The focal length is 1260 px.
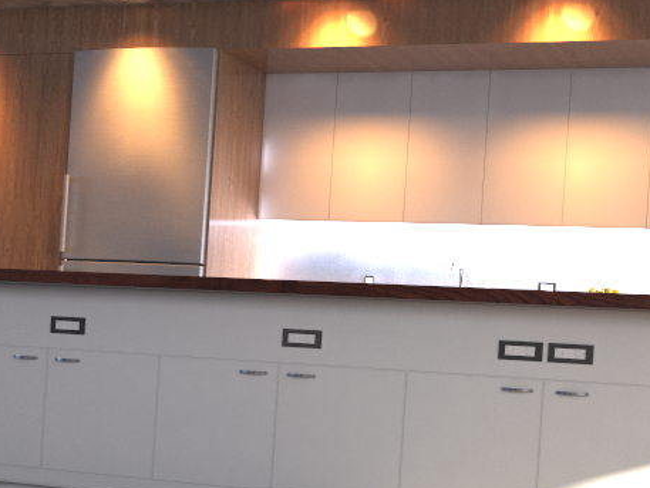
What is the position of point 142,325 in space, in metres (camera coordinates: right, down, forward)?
(-0.70, 0.32, 5.04)

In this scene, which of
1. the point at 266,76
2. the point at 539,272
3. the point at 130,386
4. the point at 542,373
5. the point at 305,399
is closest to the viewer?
the point at 542,373

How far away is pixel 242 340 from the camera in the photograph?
4.84 m

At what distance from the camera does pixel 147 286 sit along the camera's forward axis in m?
4.91

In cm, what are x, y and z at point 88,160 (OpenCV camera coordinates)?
(-137, -48, 778)

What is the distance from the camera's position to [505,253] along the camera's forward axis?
7.46 m

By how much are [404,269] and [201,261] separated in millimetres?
1230

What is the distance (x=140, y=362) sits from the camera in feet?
16.5

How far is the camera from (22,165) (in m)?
8.05

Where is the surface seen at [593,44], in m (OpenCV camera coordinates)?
(1.41, -1.05, 6.65)

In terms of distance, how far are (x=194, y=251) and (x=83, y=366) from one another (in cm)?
232

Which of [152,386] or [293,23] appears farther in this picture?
[293,23]

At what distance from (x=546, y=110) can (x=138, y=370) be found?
3206mm

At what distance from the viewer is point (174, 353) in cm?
497

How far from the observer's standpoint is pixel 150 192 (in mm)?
7554

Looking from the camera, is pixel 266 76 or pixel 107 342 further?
pixel 266 76

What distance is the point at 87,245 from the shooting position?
25.3 ft

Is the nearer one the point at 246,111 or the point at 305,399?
the point at 305,399

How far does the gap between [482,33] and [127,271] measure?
97.2 inches

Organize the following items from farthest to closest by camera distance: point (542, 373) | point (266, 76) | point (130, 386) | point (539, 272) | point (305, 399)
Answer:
1. point (266, 76)
2. point (539, 272)
3. point (130, 386)
4. point (305, 399)
5. point (542, 373)

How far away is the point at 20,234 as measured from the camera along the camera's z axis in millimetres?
7997

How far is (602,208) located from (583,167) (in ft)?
0.86

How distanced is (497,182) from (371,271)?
1025mm
